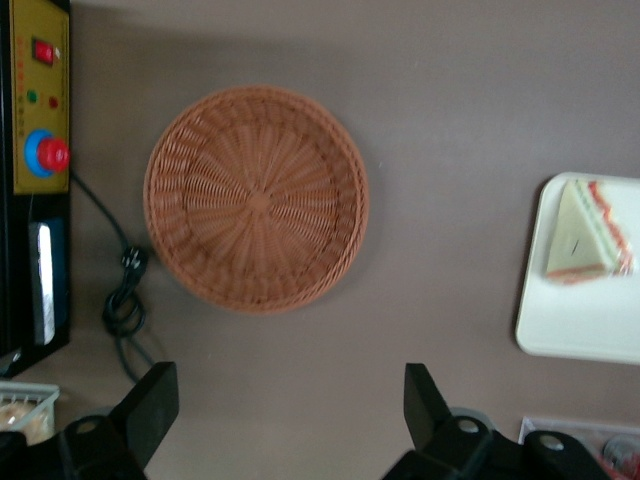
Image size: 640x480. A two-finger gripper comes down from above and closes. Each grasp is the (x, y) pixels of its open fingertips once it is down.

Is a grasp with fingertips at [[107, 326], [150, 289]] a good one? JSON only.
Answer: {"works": false, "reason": "blocked"}

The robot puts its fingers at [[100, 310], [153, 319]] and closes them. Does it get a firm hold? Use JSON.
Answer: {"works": false, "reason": "blocked"}

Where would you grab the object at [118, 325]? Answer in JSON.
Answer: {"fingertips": [[118, 282], [153, 314]]}

